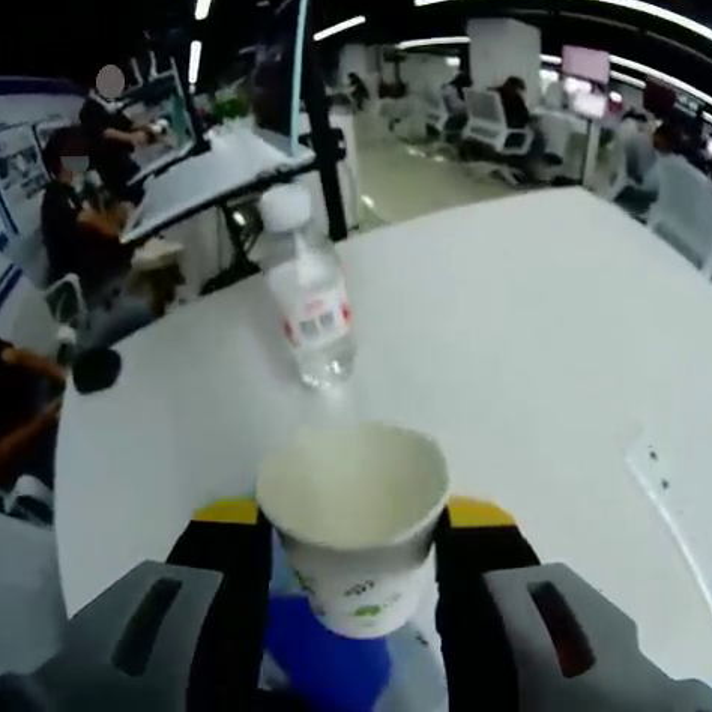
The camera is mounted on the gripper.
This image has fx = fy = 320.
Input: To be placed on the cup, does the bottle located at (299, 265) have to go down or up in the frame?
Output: Down
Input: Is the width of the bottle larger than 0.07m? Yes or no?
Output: No
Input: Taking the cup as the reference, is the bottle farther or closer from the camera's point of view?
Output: Farther
